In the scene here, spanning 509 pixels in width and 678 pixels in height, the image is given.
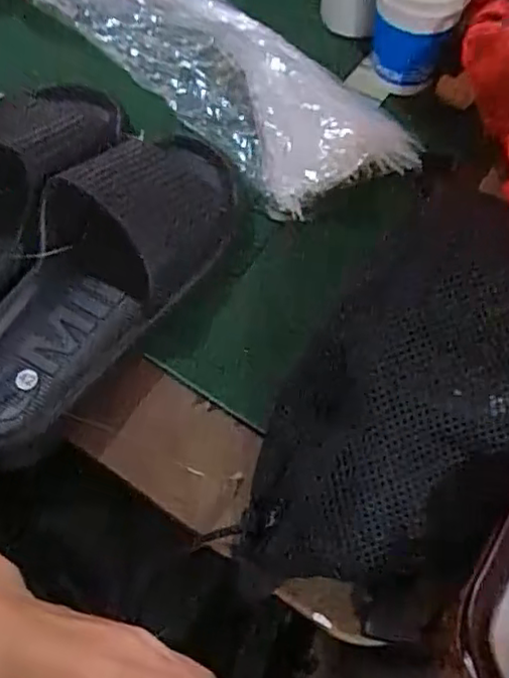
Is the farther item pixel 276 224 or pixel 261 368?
pixel 276 224

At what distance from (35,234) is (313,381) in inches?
8.20

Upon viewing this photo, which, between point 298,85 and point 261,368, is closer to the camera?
point 261,368

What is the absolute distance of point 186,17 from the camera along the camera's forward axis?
1.841 ft

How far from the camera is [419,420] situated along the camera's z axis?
0.395m

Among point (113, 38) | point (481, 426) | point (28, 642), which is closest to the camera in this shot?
point (28, 642)

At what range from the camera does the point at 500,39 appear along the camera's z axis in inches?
17.67

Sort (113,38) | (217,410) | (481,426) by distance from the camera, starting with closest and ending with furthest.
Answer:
1. (481,426)
2. (217,410)
3. (113,38)

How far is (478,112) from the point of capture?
23.34 inches

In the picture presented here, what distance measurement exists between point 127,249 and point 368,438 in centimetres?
19.4

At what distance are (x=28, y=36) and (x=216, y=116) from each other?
202mm

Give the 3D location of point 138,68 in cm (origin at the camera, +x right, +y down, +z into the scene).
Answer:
(-10.0, -23.5, 56.5)

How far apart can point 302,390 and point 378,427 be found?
51mm

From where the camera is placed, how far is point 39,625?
0.964 ft

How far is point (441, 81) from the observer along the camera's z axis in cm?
56.5

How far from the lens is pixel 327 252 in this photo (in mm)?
447

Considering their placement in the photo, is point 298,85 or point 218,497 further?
point 298,85

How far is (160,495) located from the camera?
0.401m

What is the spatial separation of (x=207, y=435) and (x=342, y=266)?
0.462 ft

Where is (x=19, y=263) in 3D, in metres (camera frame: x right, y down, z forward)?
(-0.158, -0.051, 0.444)

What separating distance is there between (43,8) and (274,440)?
0.453 m

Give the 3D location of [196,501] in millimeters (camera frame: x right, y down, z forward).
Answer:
(-35, 96, 398)

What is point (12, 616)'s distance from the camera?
0.299 m
